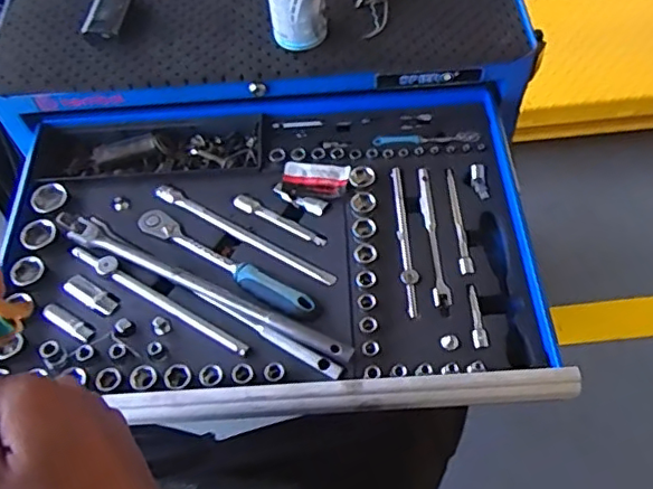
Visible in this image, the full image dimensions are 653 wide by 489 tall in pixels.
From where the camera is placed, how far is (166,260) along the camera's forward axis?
712 millimetres

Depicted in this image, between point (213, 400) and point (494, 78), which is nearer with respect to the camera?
point (213, 400)

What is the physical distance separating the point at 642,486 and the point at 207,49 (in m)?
1.310

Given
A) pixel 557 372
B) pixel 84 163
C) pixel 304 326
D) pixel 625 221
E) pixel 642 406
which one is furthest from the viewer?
pixel 625 221

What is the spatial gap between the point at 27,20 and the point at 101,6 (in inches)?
4.12

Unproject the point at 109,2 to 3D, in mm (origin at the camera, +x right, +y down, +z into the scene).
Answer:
(-276, -307, 799)

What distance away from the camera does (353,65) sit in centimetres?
75.0

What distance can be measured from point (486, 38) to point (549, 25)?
4.217 ft

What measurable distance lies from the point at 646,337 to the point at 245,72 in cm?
127.9

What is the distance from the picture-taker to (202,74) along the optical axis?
755 millimetres

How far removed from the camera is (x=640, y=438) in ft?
4.763

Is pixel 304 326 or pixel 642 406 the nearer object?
pixel 304 326

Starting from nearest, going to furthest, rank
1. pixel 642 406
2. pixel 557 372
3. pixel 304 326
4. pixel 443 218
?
pixel 557 372
pixel 304 326
pixel 443 218
pixel 642 406

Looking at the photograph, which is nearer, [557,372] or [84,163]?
[557,372]

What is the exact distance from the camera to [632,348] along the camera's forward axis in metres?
1.547

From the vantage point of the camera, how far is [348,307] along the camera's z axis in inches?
26.12

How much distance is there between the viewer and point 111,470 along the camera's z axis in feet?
1.068

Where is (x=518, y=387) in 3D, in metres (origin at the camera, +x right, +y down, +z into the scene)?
(0.179, 0.133, 0.583)

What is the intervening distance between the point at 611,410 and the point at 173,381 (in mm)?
1218

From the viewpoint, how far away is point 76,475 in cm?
31.6

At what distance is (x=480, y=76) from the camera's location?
766 mm

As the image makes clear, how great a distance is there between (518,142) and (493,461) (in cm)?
86.3

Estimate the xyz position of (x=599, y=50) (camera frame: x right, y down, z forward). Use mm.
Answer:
(800, -566, 1829)
